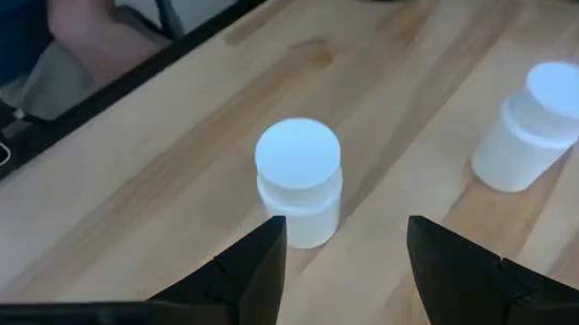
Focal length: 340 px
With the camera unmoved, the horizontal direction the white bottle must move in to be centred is left.
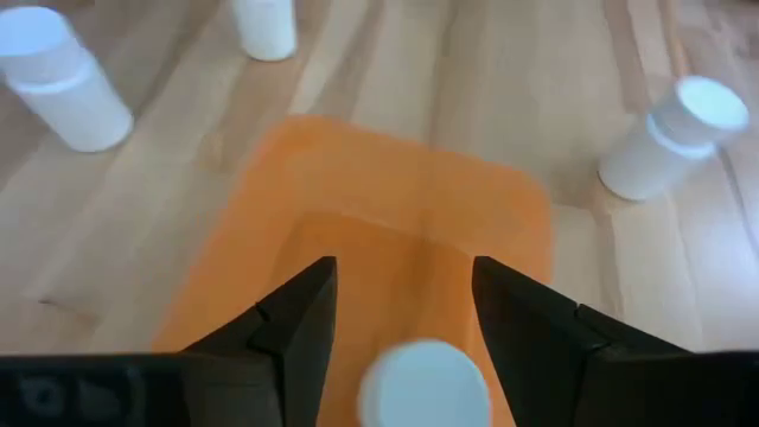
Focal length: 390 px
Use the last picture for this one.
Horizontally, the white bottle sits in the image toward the left.
